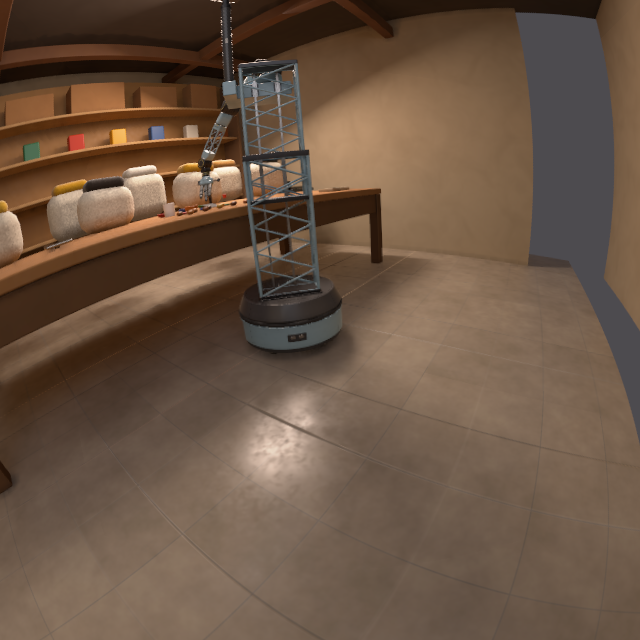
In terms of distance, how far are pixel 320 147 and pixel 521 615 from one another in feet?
15.408

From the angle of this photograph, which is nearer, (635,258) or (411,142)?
(635,258)

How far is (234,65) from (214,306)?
3561 millimetres

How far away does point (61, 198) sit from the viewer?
75.31 inches

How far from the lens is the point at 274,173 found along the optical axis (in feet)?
10.703

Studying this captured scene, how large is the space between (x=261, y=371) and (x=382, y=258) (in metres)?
2.212

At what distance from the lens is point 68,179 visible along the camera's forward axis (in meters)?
2.636

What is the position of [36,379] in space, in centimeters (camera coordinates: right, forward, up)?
(-198.9, 158.3, -41.7)

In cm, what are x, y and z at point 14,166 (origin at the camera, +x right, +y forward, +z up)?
(-305.8, 186.1, 153.6)

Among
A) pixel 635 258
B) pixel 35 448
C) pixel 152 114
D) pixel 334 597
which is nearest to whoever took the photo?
pixel 334 597

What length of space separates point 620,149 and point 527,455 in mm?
3196

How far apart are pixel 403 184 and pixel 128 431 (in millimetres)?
3673

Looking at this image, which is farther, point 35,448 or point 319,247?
point 319,247

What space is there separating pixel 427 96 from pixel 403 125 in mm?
476

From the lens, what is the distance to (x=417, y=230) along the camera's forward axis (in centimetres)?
366.6

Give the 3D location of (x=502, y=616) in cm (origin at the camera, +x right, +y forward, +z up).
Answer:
(45.0, 44.5, -73.1)

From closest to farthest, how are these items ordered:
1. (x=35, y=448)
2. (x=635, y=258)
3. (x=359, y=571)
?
(x=359, y=571) < (x=35, y=448) < (x=635, y=258)

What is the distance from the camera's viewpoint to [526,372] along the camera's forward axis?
1.357m

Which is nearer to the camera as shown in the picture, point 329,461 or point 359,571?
point 359,571

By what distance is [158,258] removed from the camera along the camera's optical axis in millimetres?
1354

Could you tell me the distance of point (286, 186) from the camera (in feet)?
5.150

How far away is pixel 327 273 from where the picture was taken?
3117 millimetres

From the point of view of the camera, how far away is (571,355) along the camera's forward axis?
4.649ft
